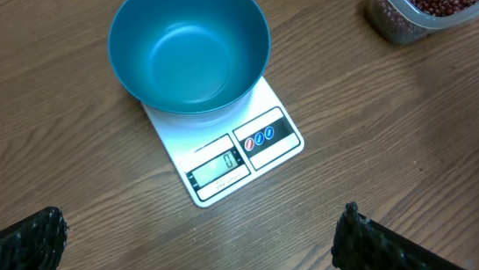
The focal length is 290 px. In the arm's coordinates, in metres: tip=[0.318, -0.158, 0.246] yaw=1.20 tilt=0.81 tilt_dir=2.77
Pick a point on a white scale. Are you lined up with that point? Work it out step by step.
White scale: pixel (230, 143)
Where the gripper would land if it went straight down: (201, 226)
Gap right in the image ≈ 0.032 m
Gap up in the image ≈ 0.093 m
Image right, in the arm's axes = (cos(yaw), sin(yaw)) = (cos(1.20), sin(1.20)) = (0.362, 0.932)
Image up, in the arm's axes = (-sin(yaw), cos(yaw)) = (-0.932, 0.362)
Move = gap right × image right + gap up × image up = 0.032 × (0.362, 0.932) + 0.093 × (-0.932, 0.362) = (-0.075, 0.063) m
Goal = tip + move = (0.318, -0.158) + (-0.075, 0.063) = (0.243, -0.095) m
Length of the move = √((-0.075)² + 0.063²) = 0.098 m
Lined up (within 0.02 m)? 0.098 ≥ 0.02, so no
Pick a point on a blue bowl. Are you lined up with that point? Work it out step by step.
Blue bowl: pixel (190, 41)
Where the gripper would land if it went straight down: (201, 226)
Gap right in the image ≈ -0.017 m
Gap up in the image ≈ 0.219 m
Image right, in the arm's axes = (cos(yaw), sin(yaw)) = (cos(1.20), sin(1.20)) = (0.362, 0.932)
Image up, in the arm's axes = (-sin(yaw), cos(yaw)) = (-0.932, 0.362)
Move = gap right × image right + gap up × image up = -0.017 × (0.362, 0.932) + 0.219 × (-0.932, 0.362) = (-0.210, 0.063) m
Goal = tip + move = (0.318, -0.158) + (-0.210, 0.063) = (0.108, -0.095) m
Length of the move = √((-0.210)² + 0.063²) = 0.219 m
Lined up (within 0.02 m)? 0.219 ≥ 0.02, so no
